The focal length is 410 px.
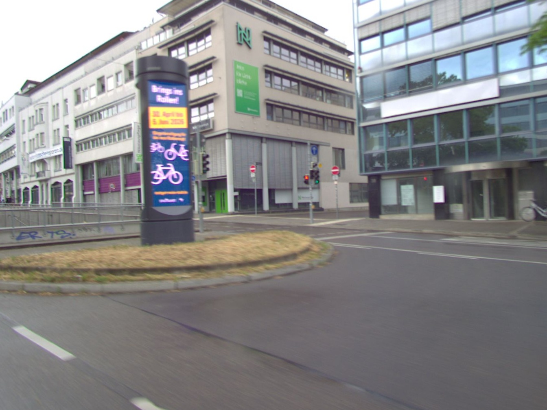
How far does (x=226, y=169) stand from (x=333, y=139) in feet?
51.1

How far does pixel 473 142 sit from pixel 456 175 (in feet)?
7.13

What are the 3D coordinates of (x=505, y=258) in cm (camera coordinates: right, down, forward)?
(574, 128, 995)

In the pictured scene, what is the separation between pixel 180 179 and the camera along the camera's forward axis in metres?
11.1

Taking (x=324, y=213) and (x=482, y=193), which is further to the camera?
(x=324, y=213)

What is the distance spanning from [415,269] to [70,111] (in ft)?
181

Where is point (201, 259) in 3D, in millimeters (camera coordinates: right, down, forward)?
(-1500, 1107, 8492)

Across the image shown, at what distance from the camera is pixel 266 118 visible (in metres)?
36.9

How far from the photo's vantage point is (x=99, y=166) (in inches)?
2002

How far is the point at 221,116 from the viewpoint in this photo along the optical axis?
112ft

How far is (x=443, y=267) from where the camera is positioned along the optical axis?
8872mm

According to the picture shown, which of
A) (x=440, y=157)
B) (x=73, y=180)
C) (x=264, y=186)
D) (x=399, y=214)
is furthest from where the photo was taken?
(x=73, y=180)

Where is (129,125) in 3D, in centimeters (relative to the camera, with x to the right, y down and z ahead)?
(-1542, -824, 4365)

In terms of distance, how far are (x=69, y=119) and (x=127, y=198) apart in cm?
1629

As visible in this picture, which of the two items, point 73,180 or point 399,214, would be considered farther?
point 73,180

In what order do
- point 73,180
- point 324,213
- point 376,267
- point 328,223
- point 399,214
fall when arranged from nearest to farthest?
1. point 376,267
2. point 328,223
3. point 399,214
4. point 324,213
5. point 73,180

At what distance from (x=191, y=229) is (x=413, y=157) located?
54.2ft

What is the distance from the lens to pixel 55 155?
184 ft

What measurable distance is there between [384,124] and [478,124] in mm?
6592

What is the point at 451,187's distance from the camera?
23.2 meters

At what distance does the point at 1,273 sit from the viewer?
7.75 metres

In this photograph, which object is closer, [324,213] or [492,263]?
[492,263]

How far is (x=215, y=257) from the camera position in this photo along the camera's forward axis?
864 centimetres
